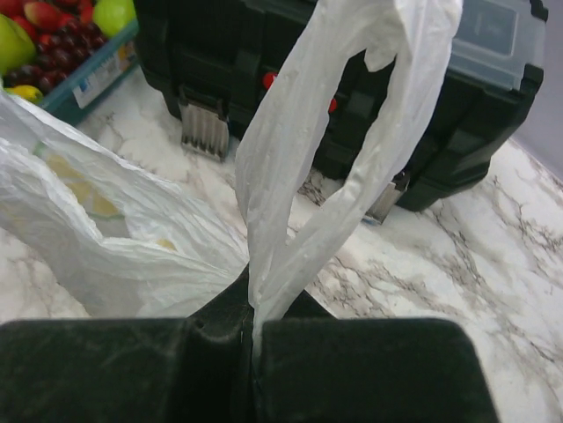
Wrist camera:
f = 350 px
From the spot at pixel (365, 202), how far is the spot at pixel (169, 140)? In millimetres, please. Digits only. 449
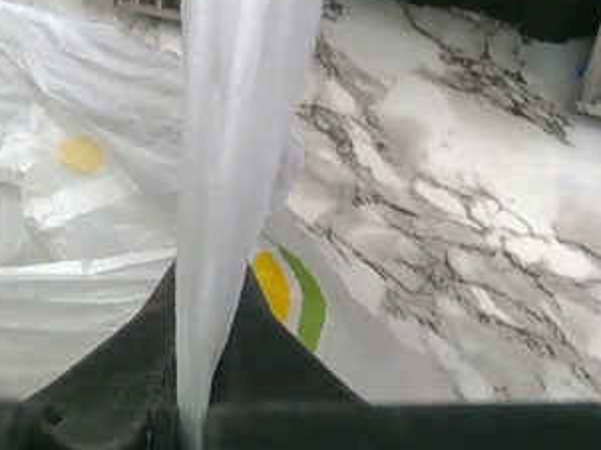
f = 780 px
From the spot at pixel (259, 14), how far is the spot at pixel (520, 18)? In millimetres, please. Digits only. 306
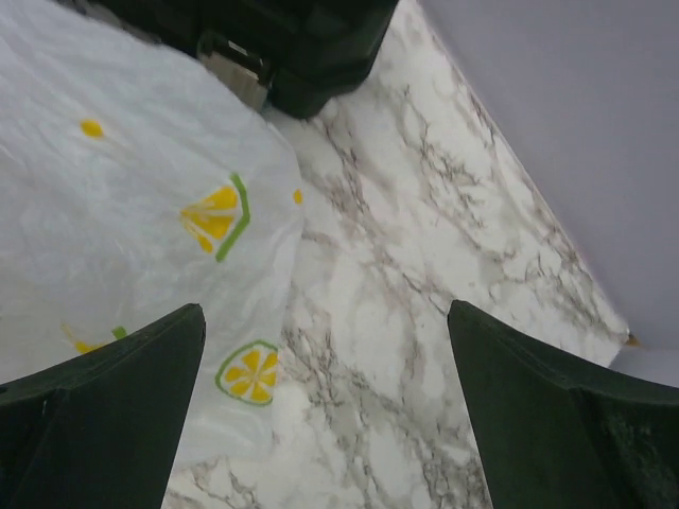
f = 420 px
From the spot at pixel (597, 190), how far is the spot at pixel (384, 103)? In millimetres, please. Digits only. 280
